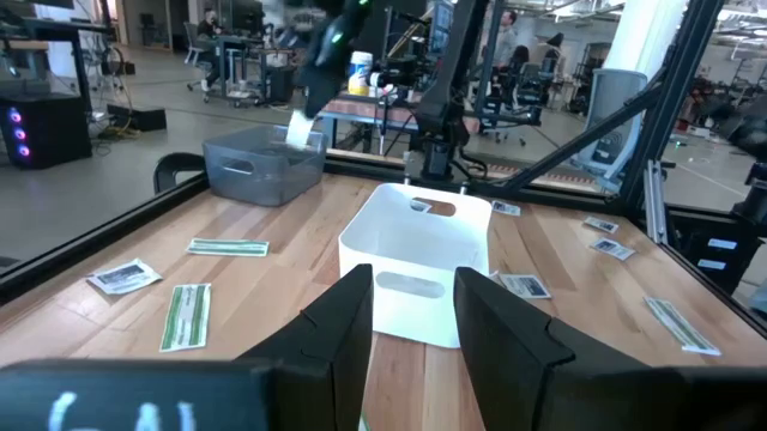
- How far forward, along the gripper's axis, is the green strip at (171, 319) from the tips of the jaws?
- Looks like 19.4cm.
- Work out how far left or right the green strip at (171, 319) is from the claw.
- Around 20.0cm to the left.
